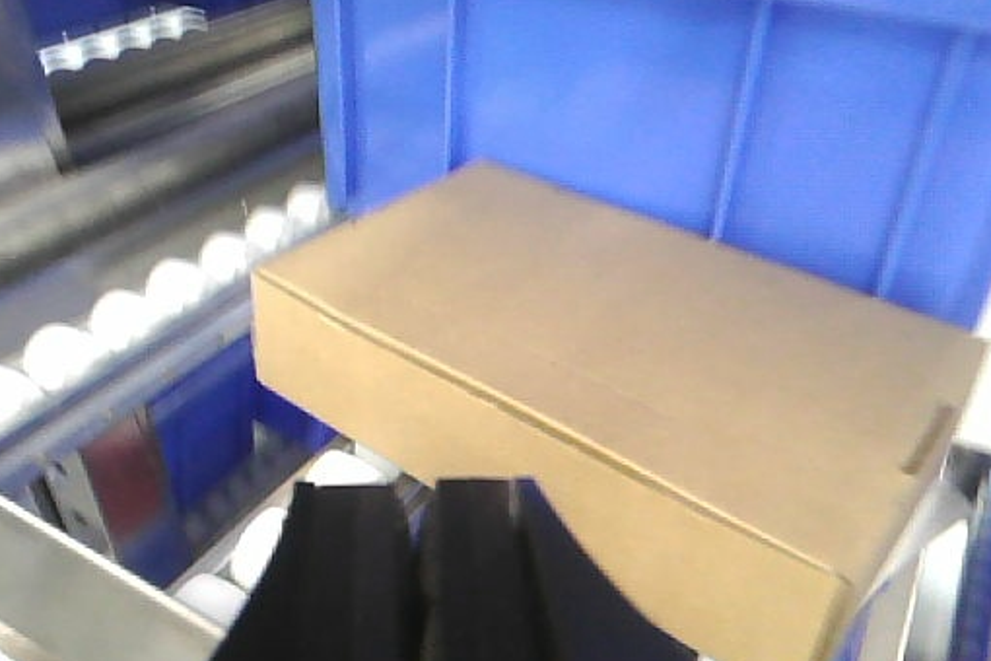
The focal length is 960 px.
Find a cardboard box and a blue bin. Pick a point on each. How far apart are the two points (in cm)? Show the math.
Cardboard box: at (735, 420), depth ≈ 30.4 cm
Blue bin: at (760, 47), depth ≈ 36.2 cm
Difference in the image plane ≈ 13.5 cm
Depth difference = 36.2 - 30.4 = 5.8 cm
Straight-line distance = √(difference in the image plane² + depth difference²) = √(13.5² + 5.8²) = 14.7 cm
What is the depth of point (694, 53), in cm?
38.0
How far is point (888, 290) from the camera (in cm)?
38.0
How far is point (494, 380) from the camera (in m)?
0.321
